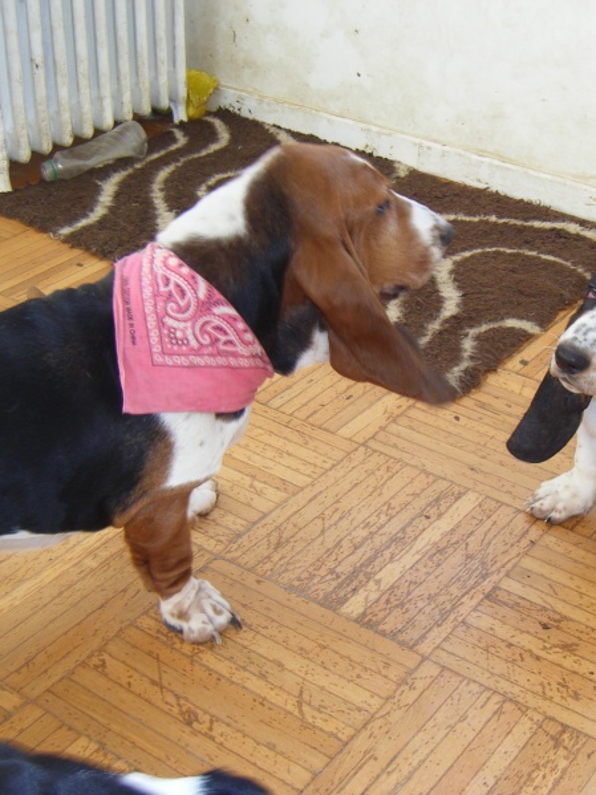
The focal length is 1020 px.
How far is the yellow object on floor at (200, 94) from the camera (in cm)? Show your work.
Edge pixels: (199, 69), (199, 119)
Physical size ≈ 22.3 cm
Size in the image = 119 - 69 = 50 px
Depth = focal length * physical size / size in the image = 1020 * 22.3 / 50 = 454.9 cm
